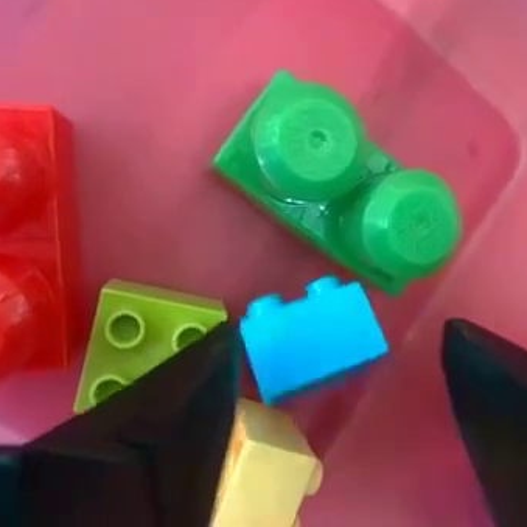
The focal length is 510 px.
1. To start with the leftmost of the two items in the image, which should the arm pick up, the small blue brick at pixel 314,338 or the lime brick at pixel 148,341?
the lime brick
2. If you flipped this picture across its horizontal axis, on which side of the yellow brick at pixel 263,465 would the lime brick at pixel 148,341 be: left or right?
left
